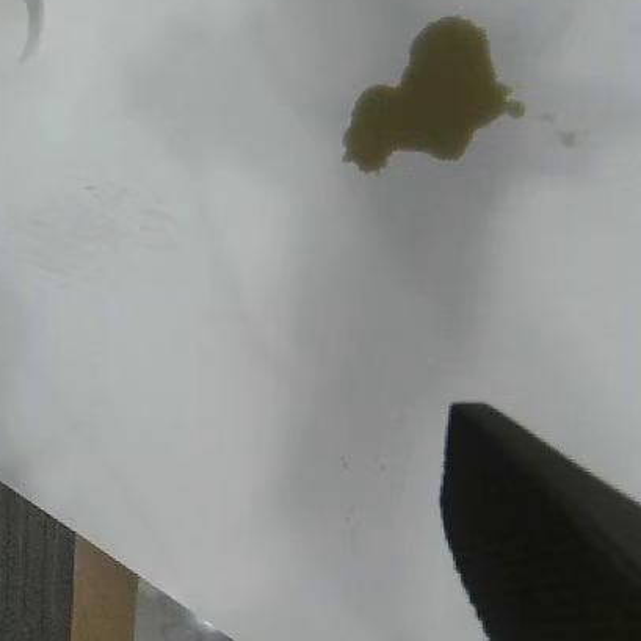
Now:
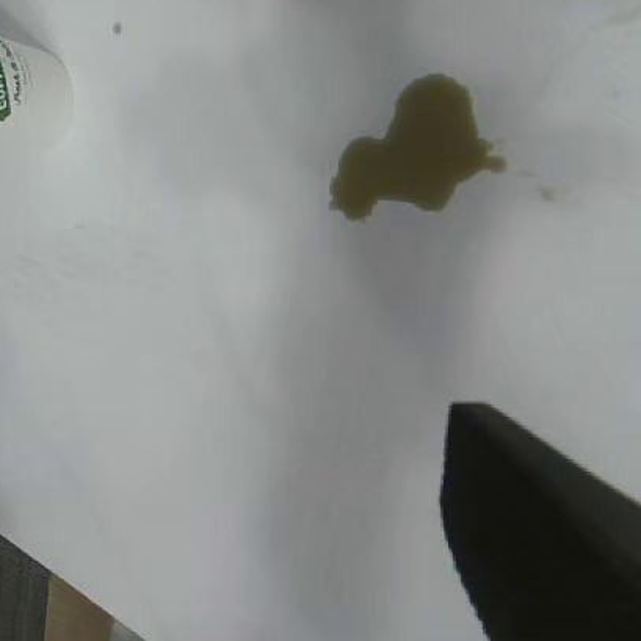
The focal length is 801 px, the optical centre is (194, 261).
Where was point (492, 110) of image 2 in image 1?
[511, 52]
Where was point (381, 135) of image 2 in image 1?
[396, 83]
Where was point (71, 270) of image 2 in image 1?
[83, 233]
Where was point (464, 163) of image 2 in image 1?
[482, 109]
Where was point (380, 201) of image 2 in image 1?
[395, 151]
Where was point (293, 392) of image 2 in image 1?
[310, 349]
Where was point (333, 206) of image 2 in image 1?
[346, 158]
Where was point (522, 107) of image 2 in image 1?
[542, 48]
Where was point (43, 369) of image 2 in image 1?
[59, 333]
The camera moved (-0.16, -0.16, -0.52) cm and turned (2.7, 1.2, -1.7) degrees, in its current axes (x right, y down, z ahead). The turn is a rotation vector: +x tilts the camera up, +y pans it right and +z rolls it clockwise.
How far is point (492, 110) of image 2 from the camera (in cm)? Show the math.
In image 1: (511, 52)
Lens distortion: small
With the camera's turn undone = (511, 52) rotated by (-2.7, -1.2, 1.7) degrees = (494, 102)
Parallax in y = 102 - 110 = -8 px, too small to triangulate
Depth by eye ≈ 29.6 cm
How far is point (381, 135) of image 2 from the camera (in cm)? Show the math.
In image 1: (396, 83)
Lens distortion: small
With the camera's turn undone = (396, 83) rotated by (-2.7, -1.2, 1.7) degrees = (381, 129)
Parallax in y = 129 - 135 = -6 px, too small to triangulate
Depth by eye ≈ 32.3 cm
